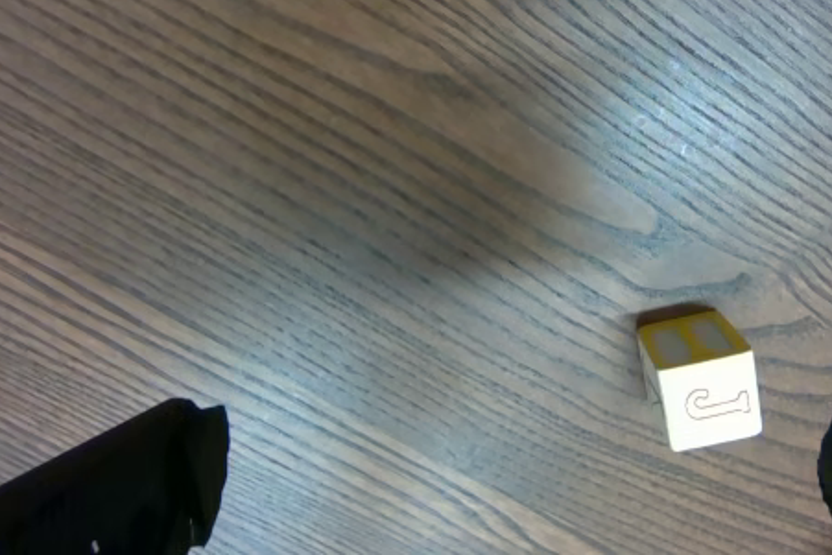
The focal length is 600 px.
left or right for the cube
Right.
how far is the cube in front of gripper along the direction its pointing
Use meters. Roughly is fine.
0.08 m.
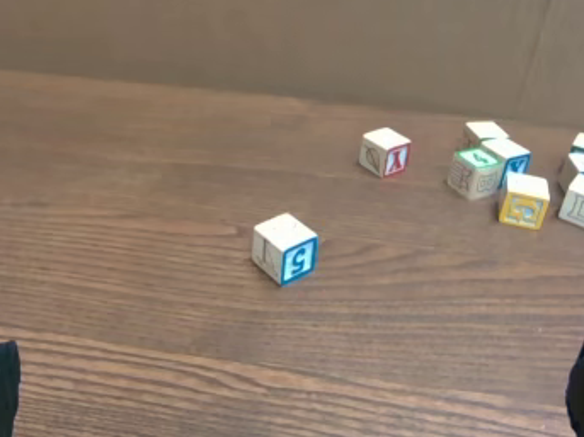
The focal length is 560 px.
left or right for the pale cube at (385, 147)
Right.
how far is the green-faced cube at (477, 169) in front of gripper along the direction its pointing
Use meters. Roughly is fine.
0.33 m.
